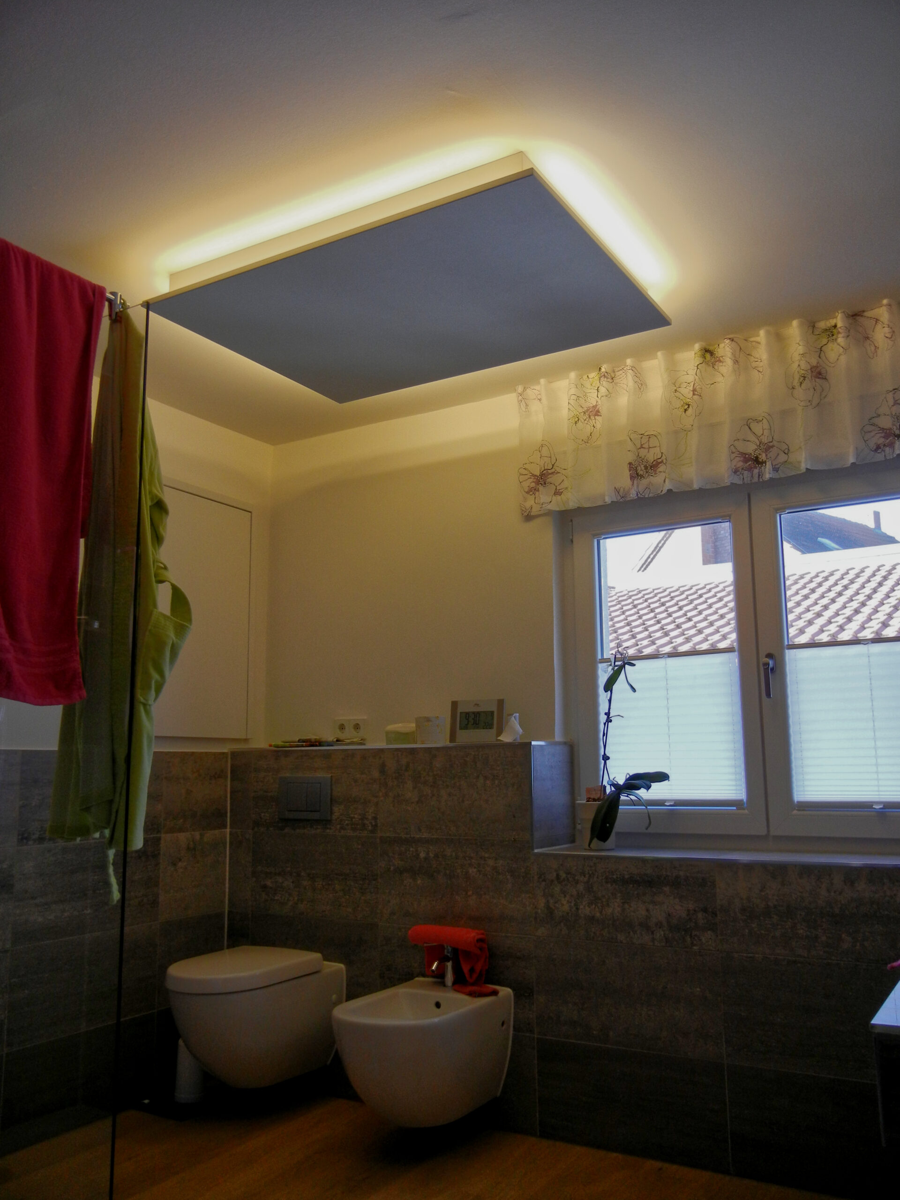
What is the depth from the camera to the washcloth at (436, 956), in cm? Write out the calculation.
Edge pixels: (408, 939), (486, 939)
True size across the view: about 25.1 cm
Size in the image = 486 - 408 = 78 px
Focal length: about 1040 px
Depth = focal length * true size / size in the image = 1040 * 25.1 / 78 = 334.7 cm
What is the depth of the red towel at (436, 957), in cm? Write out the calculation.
Edge pixels: (410, 940), (486, 940)
True size across the view: about 24.8 cm
Size in the image = 486 - 410 = 76 px
Depth = focal length * true size / size in the image = 1040 * 24.8 / 76 = 339.4 cm
